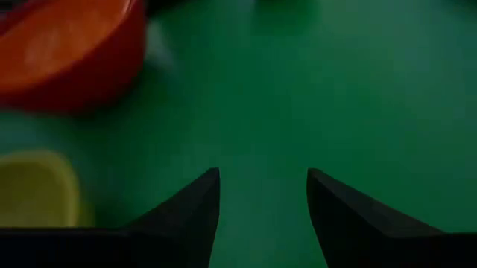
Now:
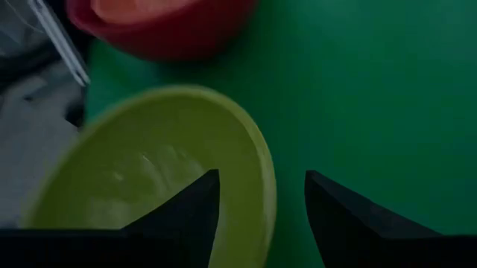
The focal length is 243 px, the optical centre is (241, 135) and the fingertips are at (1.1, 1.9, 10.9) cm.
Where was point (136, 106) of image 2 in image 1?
[5, 166]
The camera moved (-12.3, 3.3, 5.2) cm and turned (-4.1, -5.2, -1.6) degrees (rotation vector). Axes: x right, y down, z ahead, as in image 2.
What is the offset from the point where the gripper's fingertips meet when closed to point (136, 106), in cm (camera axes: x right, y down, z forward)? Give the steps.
Same point in image 1: (5, 166)
Lens distortion: small
Corrected for the turn = (5, 166) rotated by (4.1, 5.2, 1.6) degrees = (45, 141)
Parallax in x = 45 − 136 = -91 px
Pixels from centre = 45 − 241 = -196 px
Depth = (focal length × move right − pixels from centre × move ahead) ÷ parallax = (243 × (-12.3) − (-196) × 5.2) ÷ (-91) = (-2988.9 − (-1019.2)) ÷ (-91) = -1969.7 ÷ (-91) = 21.6 cm
Right of the camera = (x − centre x) × depth ÷ focal length = (136 − 241) × 21.6 ÷ 243 = -9.3 cm
Down from the camera = (y − centre y) × depth ÷ focal length = (106 − 135) × 21.6 ÷ 243 = -2.6 cm
From the fingertips = (right, down, depth) − fingertips = (-9.3, -2.6, 21.6) − (1.1, 1.9, 10.9) = (-10.4, -4.5, 10.7) cm
Would the fingertips close on that exact spot? no
